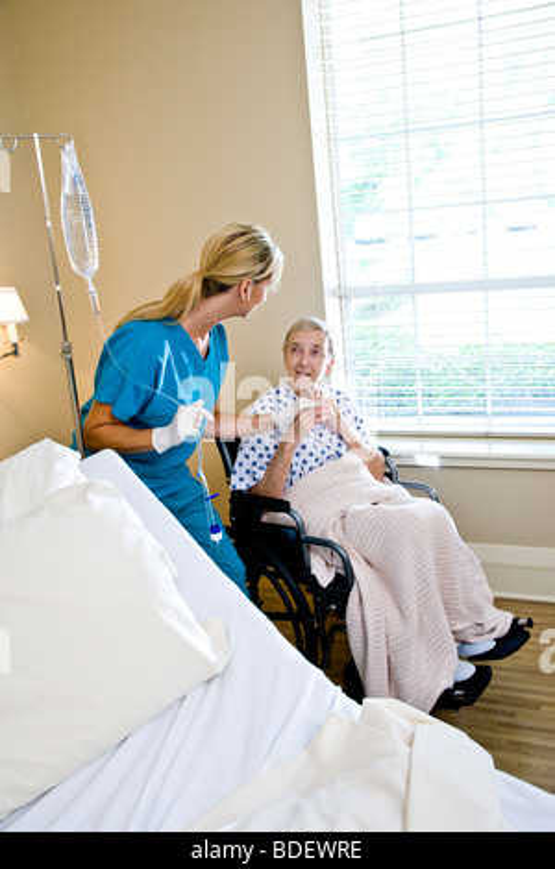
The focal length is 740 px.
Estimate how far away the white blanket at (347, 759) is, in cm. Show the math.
Opposite edges: (190, 825), (506, 825)
Real span ≈ 39.3 cm
Apparent span = 506 − 190 = 316 px
Depth = focal length × real span / apparent span = 740 × 39.3 / 316 = 92.0 cm
